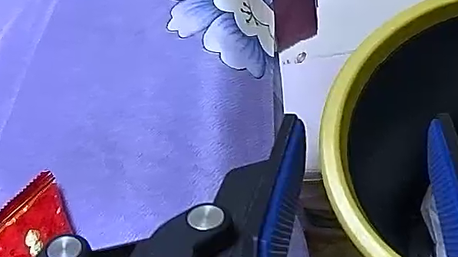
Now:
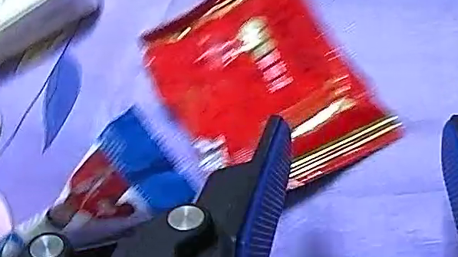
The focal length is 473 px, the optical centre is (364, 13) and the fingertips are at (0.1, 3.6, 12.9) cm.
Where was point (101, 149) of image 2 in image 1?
out of view
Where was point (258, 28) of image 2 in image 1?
[35, 239]
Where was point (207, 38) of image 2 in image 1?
[3, 246]
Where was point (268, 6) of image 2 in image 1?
[40, 219]
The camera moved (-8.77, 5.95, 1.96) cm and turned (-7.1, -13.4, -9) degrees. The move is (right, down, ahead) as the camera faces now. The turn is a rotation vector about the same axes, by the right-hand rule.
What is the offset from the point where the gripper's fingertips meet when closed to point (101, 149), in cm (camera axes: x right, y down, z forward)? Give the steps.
In image 1: out of view, so can't triangulate
Estimated depth ≈ 13.6 cm
Right of the camera ≈ -8.8 cm
Down from the camera ≈ 4.6 cm
From the fingertips = (right, down, depth) − fingertips = (-8.8, 4.6, 13.6) − (0.1, 3.6, 12.9) = (-8.9, 1.0, 0.7) cm
Between the fingers? no
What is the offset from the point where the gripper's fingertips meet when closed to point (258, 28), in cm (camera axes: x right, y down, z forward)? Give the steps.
In image 1: (35, 239)
Lens distortion: too large to triangulate
Estimated depth ≈ 19.5 cm
Right of the camera = (x − centre x) × depth ÷ focal length = (258 − 364) × 19.5 ÷ 473 = -4.4 cm
Down from the camera = (y − centre y) × depth ÷ focal length = (28 − 13) × 19.5 ÷ 473 = 0.6 cm
From the fingertips = (right, down, depth) − fingertips = (-4.4, 0.6, 19.5) − (0.1, 3.6, 12.9) = (-4.5, -3.0, 6.6) cm
Between the fingers? no
